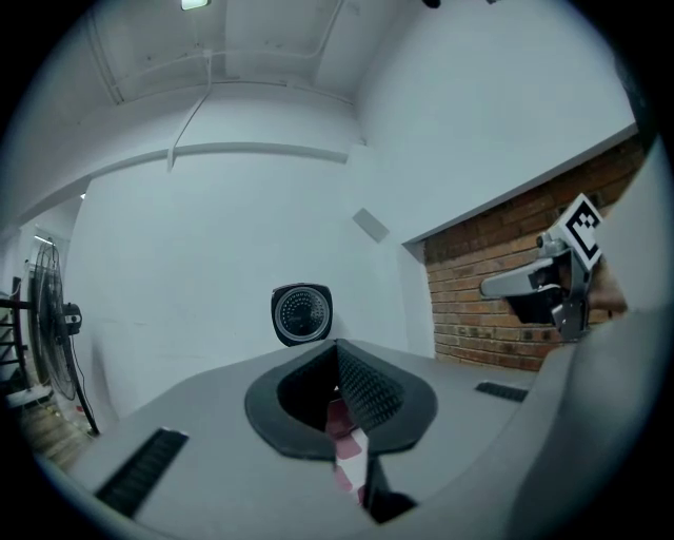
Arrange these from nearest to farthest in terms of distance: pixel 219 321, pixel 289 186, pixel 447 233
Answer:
pixel 219 321 < pixel 447 233 < pixel 289 186

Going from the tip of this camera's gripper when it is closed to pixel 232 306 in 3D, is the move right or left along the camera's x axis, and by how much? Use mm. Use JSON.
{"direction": "left", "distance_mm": 509}

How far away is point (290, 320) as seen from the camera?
63.3cm

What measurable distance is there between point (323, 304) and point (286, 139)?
108.8 cm

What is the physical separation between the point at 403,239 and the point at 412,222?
11.3cm

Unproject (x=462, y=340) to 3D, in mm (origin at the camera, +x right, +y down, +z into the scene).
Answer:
(645, 377, 634)

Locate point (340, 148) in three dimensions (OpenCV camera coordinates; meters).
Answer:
(0.039, -0.879, 1.026)

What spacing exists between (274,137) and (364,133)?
0.776 m

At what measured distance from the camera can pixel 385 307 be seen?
0.940m

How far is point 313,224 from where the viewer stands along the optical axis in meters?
0.903

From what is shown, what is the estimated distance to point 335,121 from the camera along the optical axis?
1.090 metres

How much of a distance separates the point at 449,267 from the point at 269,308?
95.3 centimetres

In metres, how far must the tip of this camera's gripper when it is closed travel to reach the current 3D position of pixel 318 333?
0.608

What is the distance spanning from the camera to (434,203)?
25.57 inches

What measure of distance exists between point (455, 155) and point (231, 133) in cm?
132.0

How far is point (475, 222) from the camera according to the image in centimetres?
58.9

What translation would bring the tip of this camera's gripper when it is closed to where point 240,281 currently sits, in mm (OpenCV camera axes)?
(-477, 22, 605)

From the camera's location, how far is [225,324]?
0.652 m

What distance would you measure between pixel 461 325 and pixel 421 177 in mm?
782

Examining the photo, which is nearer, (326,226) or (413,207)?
(413,207)

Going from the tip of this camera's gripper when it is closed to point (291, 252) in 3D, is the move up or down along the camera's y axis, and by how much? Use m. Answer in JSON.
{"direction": "up", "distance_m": 0.124}

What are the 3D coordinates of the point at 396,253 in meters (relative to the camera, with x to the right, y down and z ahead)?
(0.344, -0.069, 0.860)

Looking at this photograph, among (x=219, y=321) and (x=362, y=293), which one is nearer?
(x=219, y=321)

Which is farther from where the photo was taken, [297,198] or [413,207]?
[297,198]

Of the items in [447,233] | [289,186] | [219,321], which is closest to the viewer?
[219,321]

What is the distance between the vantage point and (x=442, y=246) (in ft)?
2.538

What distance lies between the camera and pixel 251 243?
30.23 inches
